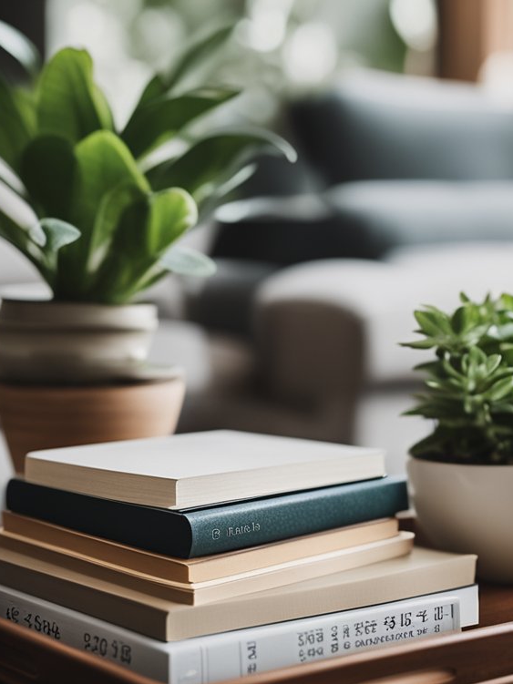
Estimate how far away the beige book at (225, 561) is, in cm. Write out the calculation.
Edge pixels: (2, 526), (398, 534)
Actual size ≈ 19.2 cm
Size in pixels = √((398 − 2)² + (534 − 526)²) = 396 px
Focal length ≈ 1170 px
Distance = focal length × actual size / size in pixels = 1170 × 19.2 / 396 = 56.7 cm
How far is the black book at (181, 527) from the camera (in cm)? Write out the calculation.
Edge pixels: (4, 507), (407, 507)
Actual size ≈ 19.6 cm
Size in pixels = 407 − 4 = 403 px
Distance = focal length × actual size / size in pixels = 1170 × 19.6 / 403 = 56.9 cm
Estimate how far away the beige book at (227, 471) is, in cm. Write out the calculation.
Edge pixels: (34, 484), (375, 450)
Actual size ≈ 17.5 cm
Size in pixels = √((375 − 34)² + (484 − 450)²) = 343 px
Distance = focal length × actual size / size in pixels = 1170 × 17.5 / 343 = 59.7 cm
